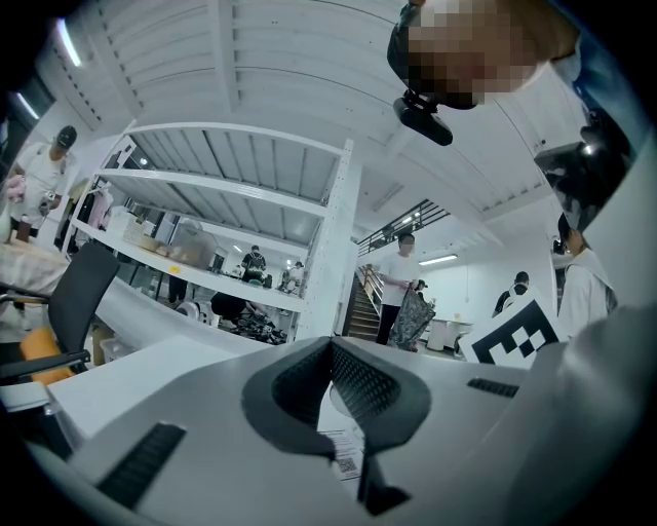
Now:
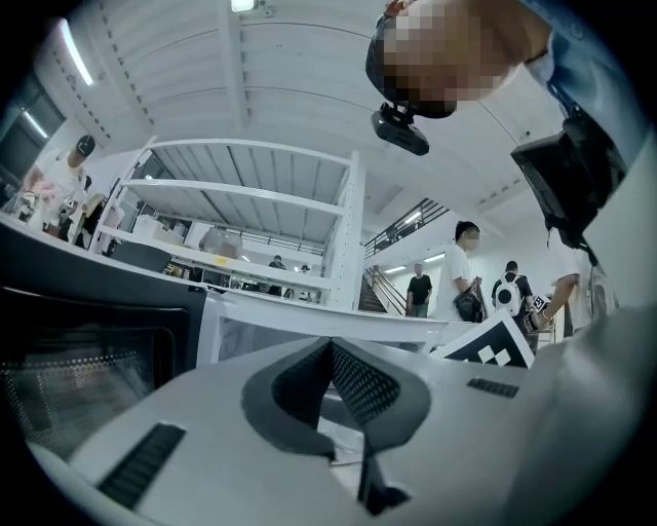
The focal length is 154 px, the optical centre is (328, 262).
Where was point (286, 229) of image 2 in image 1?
[265, 227]
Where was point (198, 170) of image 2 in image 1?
[176, 156]
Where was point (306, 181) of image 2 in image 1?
[291, 171]
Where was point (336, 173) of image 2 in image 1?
[325, 163]
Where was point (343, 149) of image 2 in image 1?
[337, 138]
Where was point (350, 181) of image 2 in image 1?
[339, 175]
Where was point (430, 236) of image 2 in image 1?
[427, 239]
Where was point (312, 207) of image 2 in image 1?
[289, 205]
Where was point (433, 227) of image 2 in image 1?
[431, 230]
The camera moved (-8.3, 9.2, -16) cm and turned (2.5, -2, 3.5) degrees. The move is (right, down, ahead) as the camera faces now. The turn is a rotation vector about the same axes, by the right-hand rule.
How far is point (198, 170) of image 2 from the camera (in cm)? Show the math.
In image 1: (176, 156)
Lens distortion: too large to triangulate
Depth ≈ 107.8 cm
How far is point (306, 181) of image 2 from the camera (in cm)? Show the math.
In image 1: (291, 171)
Lens distortion: too large to triangulate
Depth ≈ 119.2 cm
